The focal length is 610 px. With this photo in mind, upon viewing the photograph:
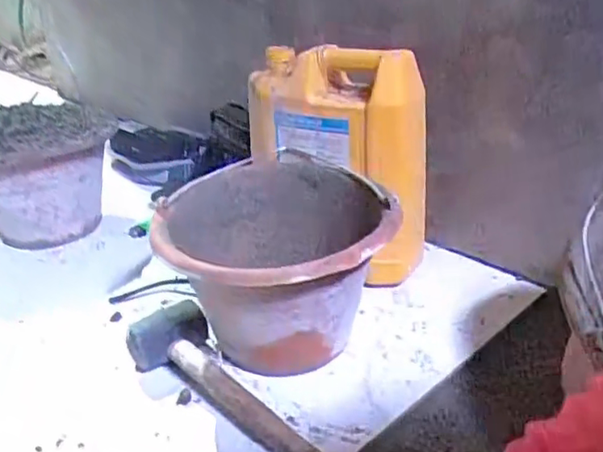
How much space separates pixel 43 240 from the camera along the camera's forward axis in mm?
919

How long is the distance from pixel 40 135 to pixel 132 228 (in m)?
0.189

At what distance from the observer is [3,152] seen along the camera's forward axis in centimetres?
81.3

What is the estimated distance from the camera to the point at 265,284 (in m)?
0.530

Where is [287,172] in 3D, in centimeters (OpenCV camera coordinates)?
(-1.7, -6.7, 75.9)

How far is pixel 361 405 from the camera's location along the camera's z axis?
610 mm

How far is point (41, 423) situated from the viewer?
60.1 centimetres

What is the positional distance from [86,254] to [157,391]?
1.082 ft

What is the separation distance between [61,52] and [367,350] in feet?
5.137

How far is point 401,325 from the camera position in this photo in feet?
2.380

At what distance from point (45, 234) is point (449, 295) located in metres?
0.597

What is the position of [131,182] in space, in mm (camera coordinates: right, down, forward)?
(-330, -86, 1180)

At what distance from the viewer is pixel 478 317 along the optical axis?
0.743 m

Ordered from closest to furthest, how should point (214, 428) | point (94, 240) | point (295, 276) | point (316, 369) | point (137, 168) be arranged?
point (295, 276)
point (214, 428)
point (316, 369)
point (94, 240)
point (137, 168)

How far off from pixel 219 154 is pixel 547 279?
0.671 meters

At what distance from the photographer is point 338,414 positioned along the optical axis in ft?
1.964

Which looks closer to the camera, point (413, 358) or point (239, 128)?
point (413, 358)

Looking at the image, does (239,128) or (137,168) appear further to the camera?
(137,168)

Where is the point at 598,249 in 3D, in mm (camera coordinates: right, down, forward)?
(296, 23, 605)

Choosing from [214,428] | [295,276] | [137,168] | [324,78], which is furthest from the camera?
[137,168]

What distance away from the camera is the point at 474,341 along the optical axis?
0.703 metres

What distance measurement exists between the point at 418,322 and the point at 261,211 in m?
0.233

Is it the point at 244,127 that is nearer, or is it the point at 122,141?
the point at 244,127
